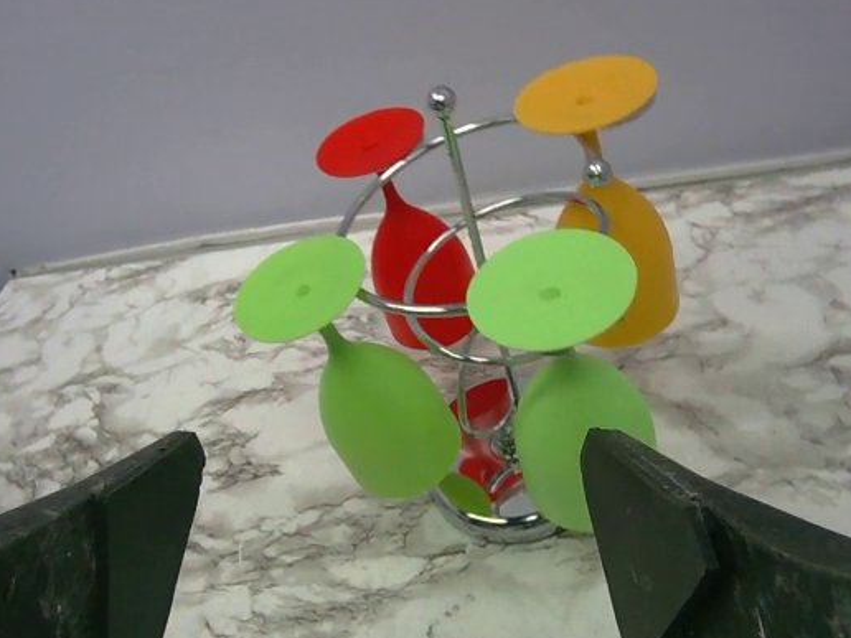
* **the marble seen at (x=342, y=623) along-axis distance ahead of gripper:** 7.3 cm
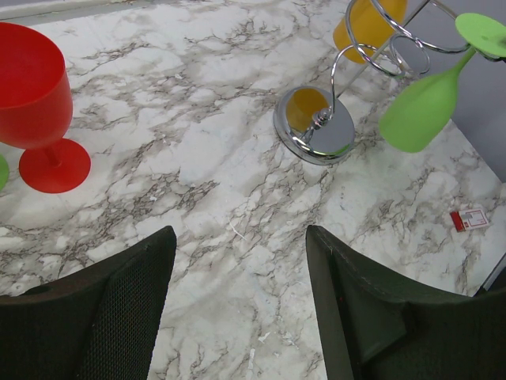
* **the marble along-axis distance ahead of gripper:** 35.6 cm
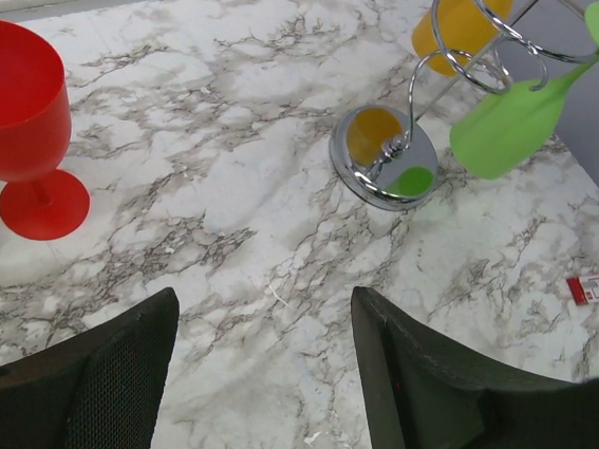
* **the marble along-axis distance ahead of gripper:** 36.4 cm
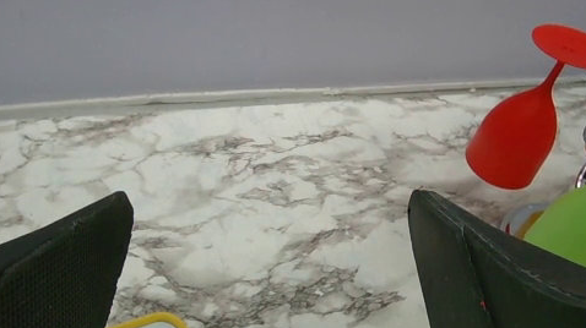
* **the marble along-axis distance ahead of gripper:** 17.8 cm
